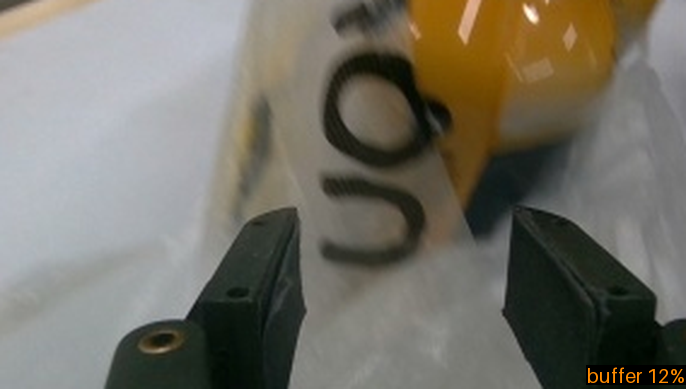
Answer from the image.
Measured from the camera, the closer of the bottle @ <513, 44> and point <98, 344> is the bottle @ <513, 44>.
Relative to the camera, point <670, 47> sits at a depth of 388 mm.
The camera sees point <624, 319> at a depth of 66 mm.
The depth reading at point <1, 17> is 385 mm.
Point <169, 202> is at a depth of 245 mm.
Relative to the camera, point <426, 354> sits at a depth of 191 mm.
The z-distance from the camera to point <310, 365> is 187 mm.
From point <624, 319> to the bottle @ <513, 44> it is 58 mm.
